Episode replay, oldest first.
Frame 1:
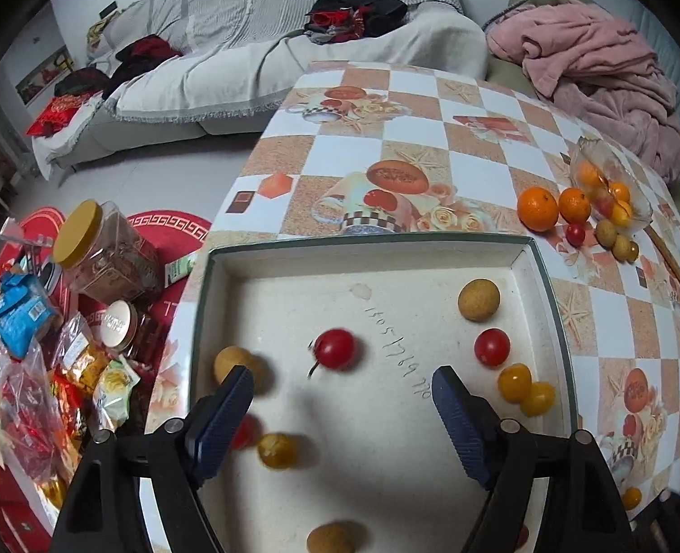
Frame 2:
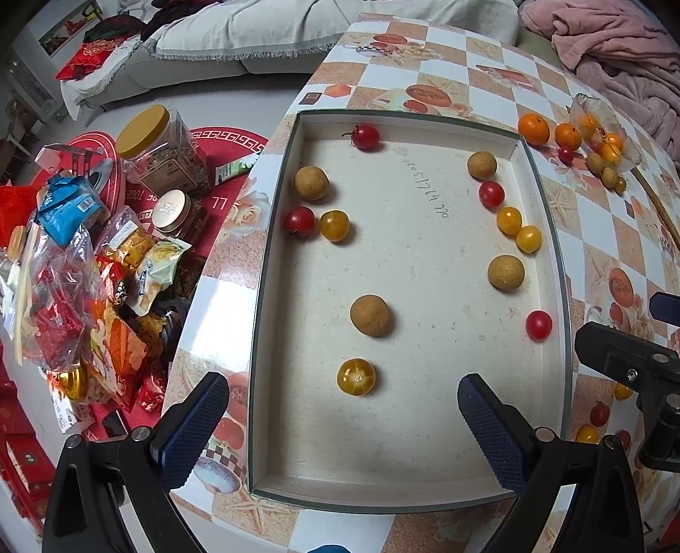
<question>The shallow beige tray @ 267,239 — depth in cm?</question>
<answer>The depth of the shallow beige tray @ 267,239 is 17.3 centimetres.</answer>
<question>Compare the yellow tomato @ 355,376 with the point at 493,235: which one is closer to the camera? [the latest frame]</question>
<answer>Between the yellow tomato @ 355,376 and the point at 493,235, the one closer to the camera is the yellow tomato @ 355,376.</answer>
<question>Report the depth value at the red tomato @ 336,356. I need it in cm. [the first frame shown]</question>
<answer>The red tomato @ 336,356 has a depth from the camera of 14.0 centimetres.</answer>
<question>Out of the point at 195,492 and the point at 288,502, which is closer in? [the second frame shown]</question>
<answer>The nearer to the camera, of the point at 195,492 and the point at 288,502, is the point at 288,502.</answer>
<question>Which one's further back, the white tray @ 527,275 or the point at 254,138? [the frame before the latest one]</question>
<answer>Seen from the camera, of the white tray @ 527,275 and the point at 254,138 the further one is the point at 254,138.</answer>
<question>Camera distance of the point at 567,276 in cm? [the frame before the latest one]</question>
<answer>Seen from the camera, the point at 567,276 lies at a depth of 17.6 centimetres.</answer>
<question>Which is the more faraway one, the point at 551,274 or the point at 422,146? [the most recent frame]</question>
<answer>Between the point at 551,274 and the point at 422,146, the object deeper in the scene is the point at 422,146.</answer>
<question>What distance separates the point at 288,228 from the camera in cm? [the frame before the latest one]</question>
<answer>The point at 288,228 appears at a camera distance of 20.3 centimetres.</answer>
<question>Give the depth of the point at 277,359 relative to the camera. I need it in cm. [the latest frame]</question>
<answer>The point at 277,359 sits 18.0 centimetres from the camera.</answer>
